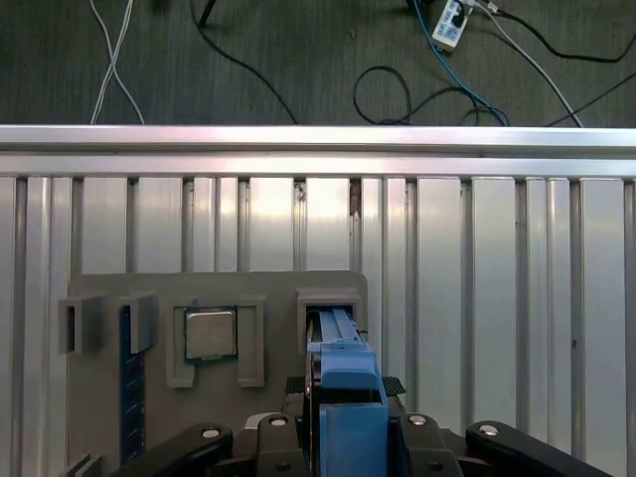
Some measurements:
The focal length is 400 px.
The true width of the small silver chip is 32 millimetres.
